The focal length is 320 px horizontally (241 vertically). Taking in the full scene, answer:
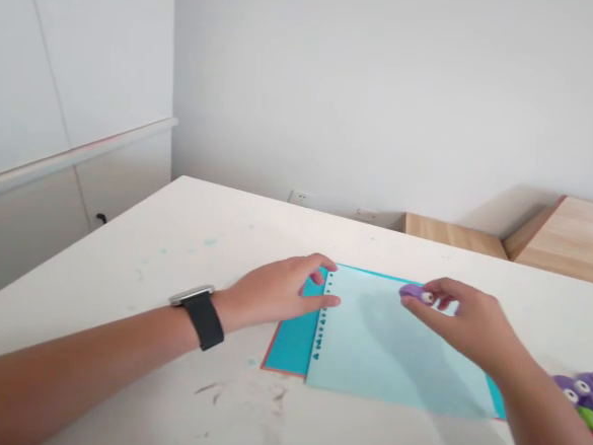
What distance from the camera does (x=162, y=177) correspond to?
114.4cm

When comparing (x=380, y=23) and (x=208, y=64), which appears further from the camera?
(x=208, y=64)

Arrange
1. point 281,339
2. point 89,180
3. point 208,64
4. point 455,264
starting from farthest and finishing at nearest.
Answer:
point 208,64 → point 89,180 → point 455,264 → point 281,339

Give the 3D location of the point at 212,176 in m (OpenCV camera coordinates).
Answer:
(-0.314, -0.236, 1.238)

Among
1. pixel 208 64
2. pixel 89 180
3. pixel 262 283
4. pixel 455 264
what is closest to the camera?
pixel 262 283

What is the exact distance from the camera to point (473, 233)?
120.6 cm

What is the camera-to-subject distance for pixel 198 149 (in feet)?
3.80

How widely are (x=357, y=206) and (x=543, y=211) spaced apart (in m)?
0.68

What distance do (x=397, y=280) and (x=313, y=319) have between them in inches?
6.78

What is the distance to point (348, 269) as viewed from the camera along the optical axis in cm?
52.4

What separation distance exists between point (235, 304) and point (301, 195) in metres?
0.93

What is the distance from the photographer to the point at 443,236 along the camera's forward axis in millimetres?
1134

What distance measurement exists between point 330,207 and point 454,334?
3.166 ft

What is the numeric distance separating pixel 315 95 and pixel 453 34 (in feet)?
1.68

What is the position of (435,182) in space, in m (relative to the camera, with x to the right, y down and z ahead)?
(0.509, -0.191, 1.081)

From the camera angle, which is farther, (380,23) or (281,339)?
(380,23)

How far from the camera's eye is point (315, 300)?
0.40 meters

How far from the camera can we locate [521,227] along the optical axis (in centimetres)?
111.9

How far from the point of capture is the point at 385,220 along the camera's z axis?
1248mm

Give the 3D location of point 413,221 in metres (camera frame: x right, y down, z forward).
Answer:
(0.457, -0.002, 1.187)

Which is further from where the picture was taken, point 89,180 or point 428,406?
point 89,180

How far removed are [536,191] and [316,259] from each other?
0.99 m

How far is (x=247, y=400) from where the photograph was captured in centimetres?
36.1
